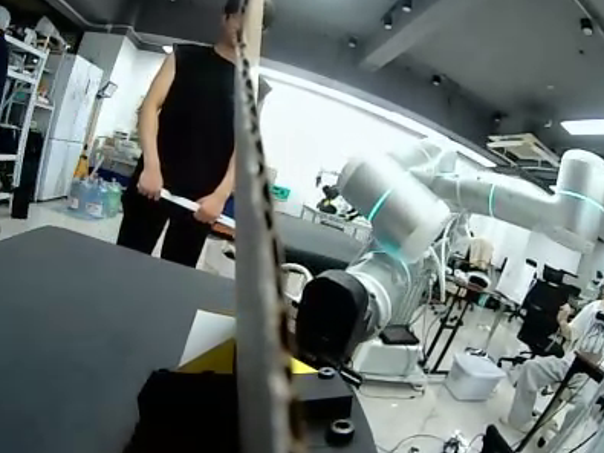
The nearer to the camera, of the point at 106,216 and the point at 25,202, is the point at 25,202.
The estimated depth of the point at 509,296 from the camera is 8.6ft.
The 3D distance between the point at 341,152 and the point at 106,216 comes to 11.4ft.
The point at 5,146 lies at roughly 7.4ft from the camera.
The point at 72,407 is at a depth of 0.7ft.
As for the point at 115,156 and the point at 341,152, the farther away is the point at 341,152.
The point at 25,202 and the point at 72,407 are 11.2ft apart.
